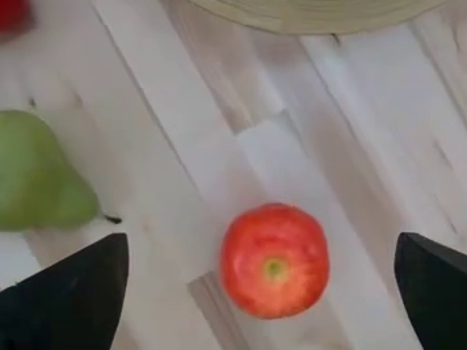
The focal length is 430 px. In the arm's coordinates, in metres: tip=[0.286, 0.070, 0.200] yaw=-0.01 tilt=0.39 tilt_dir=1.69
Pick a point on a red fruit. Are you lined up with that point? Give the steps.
Red fruit: pixel (276, 260)
Where the gripper would land: (255, 216)
Offset right in the picture ≈ 0.012 m
Offset up in the picture ≈ -0.025 m
Picture right, in the arm's axes = (cos(yaw), sin(yaw)) = (cos(-0.01), sin(-0.01)) = (1.000, -0.010)
Picture up, in the arm's axes = (-sin(yaw), cos(yaw)) = (0.010, 1.000)
Move = offset right * picture right + offset up * picture up = 0.012 * (1.000, -0.010) + (-0.025) * (0.010, 1.000) = (0.012, -0.025) m
New position = tip + move = (0.286, 0.070) + (0.012, -0.025) = (0.298, 0.045) m
Length of the move = sqrt(0.012^2 + (-0.025)^2) = 0.028 m
Lined up (within 0.02 m)? 0.028 >= 0.02, so no
